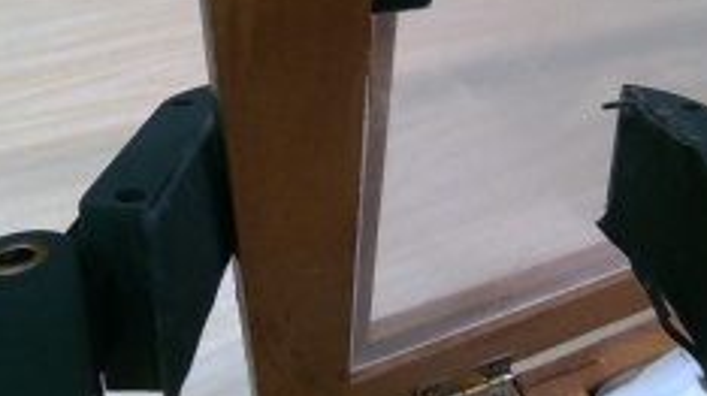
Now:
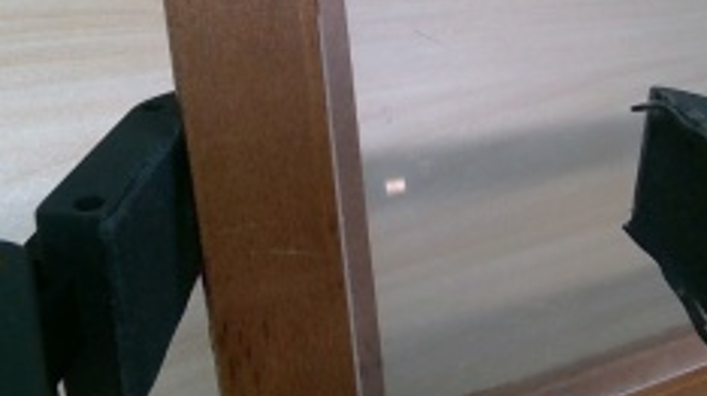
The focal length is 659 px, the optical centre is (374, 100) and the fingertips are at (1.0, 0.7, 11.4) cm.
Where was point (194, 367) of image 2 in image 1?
[223, 340]
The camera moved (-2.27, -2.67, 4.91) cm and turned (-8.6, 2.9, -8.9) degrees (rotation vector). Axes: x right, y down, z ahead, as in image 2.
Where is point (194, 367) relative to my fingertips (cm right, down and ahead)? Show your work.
In image 1: (223, 340)
Lens distortion: small
Without the rotation = (223, 340) rotated by (8.6, -2.9, 8.9) degrees = (167, 208)
Shift in y = 208 - 367 = -159 px
Pixels from centre = 208 - 100 = 108 px
Depth = (focal length * move down - pixels from centre * move ahead) / shift = (659 * (-2.67) - 108 * 4.91) / (-159) = (-1759.53 - 530.28) / (-159) = -2289.81 / (-159) = 14.4 cm
Right of the camera = (x - centre x) * depth / focal length = (194 - 374) * 14.4 / 659 = -3.9 cm
Down from the camera = (y - centre y) * depth / focal length = (367 - 100) * 14.4 / 659 = 5.8 cm
Offset = (right, down, depth) - fingertips = (-3.9, 5.8, 14.4) - (1.0, 0.7, 11.4) = (-4.9, 5.1, 3.0) cm
Between the fingers? no
